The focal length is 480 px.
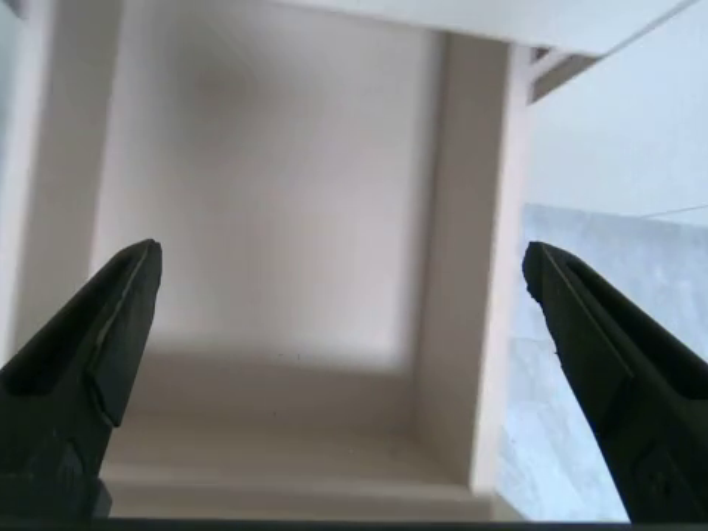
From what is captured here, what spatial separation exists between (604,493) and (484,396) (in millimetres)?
770

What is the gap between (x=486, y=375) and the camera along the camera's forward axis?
0.35 metres

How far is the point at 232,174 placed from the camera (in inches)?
18.19

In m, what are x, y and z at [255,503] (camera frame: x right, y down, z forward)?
(-0.066, 0.160, 0.319)

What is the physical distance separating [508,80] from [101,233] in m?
0.37

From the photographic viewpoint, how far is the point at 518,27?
0.28 metres

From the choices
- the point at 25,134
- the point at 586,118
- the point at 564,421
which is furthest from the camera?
the point at 564,421

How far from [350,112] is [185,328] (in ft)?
0.87

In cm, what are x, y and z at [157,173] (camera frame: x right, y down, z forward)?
(-18.9, -8.9, 44.7)

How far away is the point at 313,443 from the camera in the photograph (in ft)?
1.40

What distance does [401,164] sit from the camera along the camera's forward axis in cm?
48.9

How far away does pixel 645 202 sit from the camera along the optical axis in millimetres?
748

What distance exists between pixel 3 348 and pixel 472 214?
35.5 cm

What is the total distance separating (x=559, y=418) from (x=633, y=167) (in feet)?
1.73

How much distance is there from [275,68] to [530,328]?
65.9 cm

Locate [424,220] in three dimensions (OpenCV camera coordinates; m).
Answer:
(0.069, -0.045, 0.492)

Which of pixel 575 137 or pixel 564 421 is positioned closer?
pixel 575 137

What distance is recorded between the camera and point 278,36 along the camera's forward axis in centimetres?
46.5

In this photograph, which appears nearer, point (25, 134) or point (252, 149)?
point (25, 134)

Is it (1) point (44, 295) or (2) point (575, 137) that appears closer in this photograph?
(1) point (44, 295)

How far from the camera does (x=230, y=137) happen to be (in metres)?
0.46

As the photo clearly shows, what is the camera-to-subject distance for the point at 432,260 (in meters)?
0.47

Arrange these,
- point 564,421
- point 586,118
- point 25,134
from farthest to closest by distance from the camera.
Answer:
point 564,421 > point 586,118 > point 25,134
